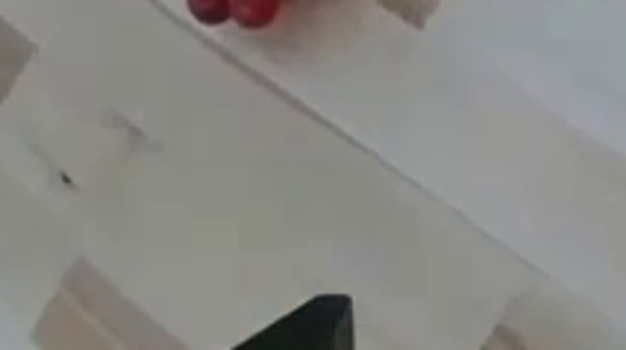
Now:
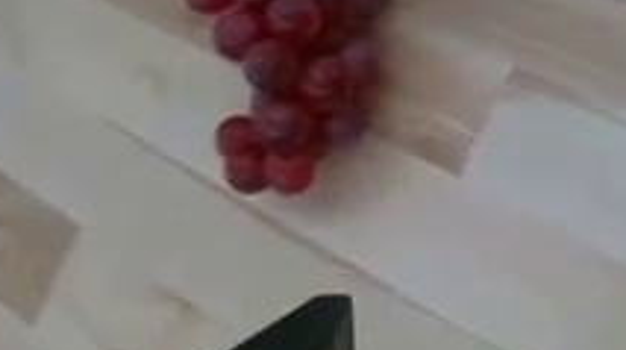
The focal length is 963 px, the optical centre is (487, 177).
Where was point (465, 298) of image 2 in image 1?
[415, 147]
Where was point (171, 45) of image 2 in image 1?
out of view
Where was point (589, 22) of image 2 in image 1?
out of view
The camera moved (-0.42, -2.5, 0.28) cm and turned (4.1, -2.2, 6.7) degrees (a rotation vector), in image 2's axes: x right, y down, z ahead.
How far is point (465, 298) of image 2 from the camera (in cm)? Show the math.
Match in image 1: (415, 147)
Lens distortion: small
With the camera's turn undone = (415, 147) rotated by (-4.1, 2.2, -6.7) degrees = (453, 222)
Shift in y = 222 − 298 = -76 px
Pixels from centre = 222 − 177 = 45 px
Depth = (focal length × move down − pixels from centre × move ahead) ÷ shift = (963 × (-2.5) − 45 × 0.28) ÷ (-76) = (-2407.5 − 12.6) ÷ (-76) = -2420.1 ÷ (-76) = 31.8 cm
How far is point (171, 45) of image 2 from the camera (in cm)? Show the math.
Match in image 1: out of view, so can't triangulate
Depth ≈ 39.9 cm
